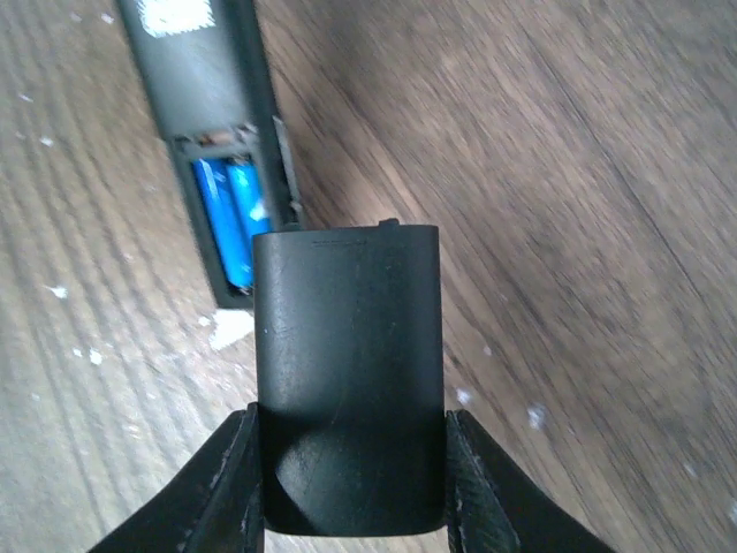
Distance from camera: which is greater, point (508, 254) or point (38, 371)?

point (38, 371)

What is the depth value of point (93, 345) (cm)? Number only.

18

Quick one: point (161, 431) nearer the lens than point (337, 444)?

No.

